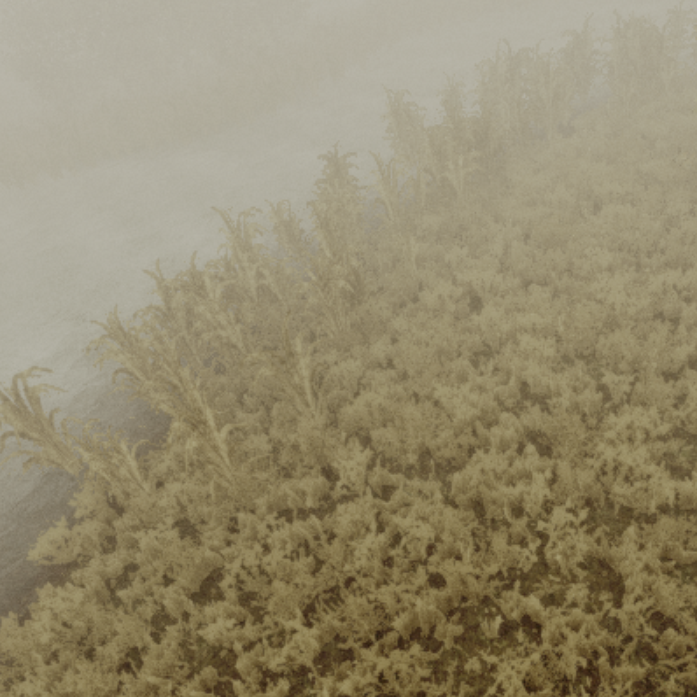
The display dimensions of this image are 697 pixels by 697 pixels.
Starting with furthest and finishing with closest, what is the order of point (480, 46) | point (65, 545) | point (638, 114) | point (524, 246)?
1. point (480, 46)
2. point (638, 114)
3. point (524, 246)
4. point (65, 545)

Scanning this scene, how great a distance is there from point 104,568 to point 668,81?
1547cm

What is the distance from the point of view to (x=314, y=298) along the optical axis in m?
8.35

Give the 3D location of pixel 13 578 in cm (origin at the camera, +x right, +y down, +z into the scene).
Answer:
(-423, 294, 718)

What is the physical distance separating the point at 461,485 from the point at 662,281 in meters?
4.30

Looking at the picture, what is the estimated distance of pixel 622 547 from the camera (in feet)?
16.4

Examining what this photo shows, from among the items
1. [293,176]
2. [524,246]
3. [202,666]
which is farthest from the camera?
[293,176]

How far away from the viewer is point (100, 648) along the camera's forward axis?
5.68 metres

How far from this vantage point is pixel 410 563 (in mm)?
5801

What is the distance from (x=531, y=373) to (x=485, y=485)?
6.07ft

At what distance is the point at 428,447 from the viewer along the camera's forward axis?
6.94 meters

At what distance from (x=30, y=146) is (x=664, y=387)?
2947 centimetres

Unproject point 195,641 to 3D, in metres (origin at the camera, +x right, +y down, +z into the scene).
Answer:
(-1.58, 3.06, 5.75)

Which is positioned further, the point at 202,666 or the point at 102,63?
the point at 102,63

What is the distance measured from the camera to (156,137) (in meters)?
25.0

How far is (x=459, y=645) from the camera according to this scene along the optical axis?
16.4 feet

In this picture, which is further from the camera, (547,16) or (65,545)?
(547,16)

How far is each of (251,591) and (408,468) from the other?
230 centimetres

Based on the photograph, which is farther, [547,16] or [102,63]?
[102,63]

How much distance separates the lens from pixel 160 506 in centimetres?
692

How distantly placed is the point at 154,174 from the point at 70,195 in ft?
11.3

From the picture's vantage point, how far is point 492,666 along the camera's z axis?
4.77 m

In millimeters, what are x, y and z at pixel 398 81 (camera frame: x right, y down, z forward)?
(2092, -10751, 23310)
